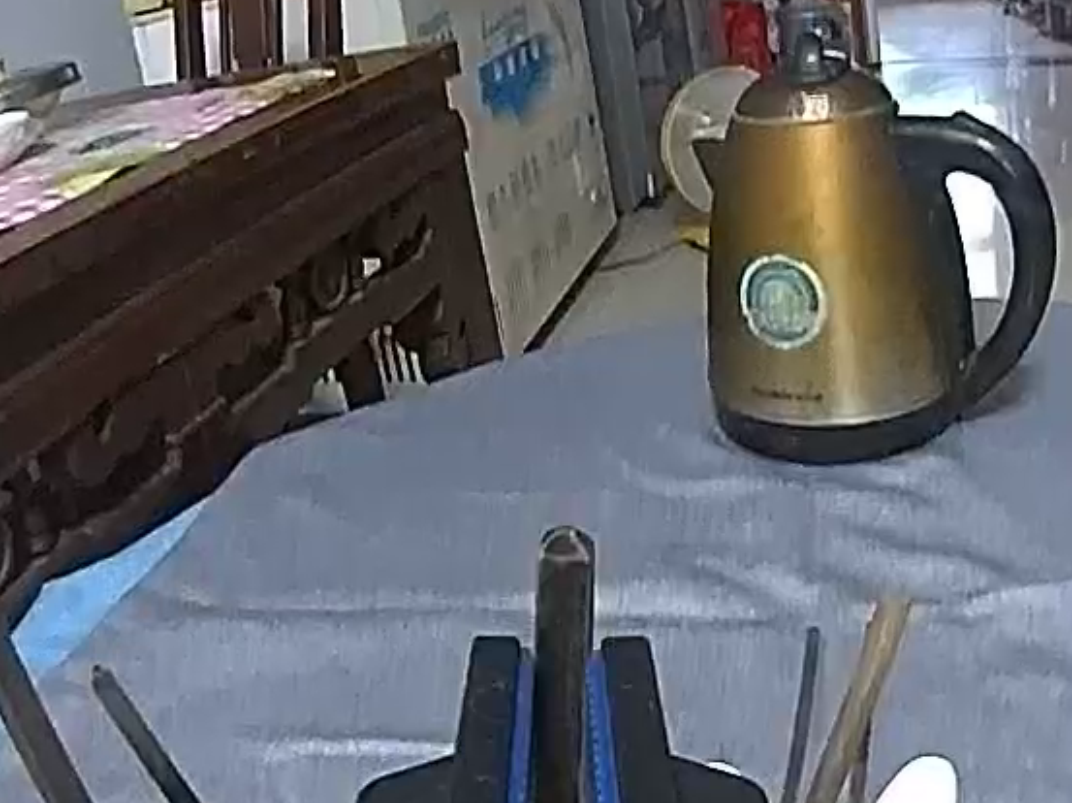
Is the 400 mm opening of the gripper wide enough for the gold kettle?
1) No
2) Yes

2) Yes

Does the gold kettle need to be pushed right or left to be horizontally centred in the photo?
1) right
2) left

2) left

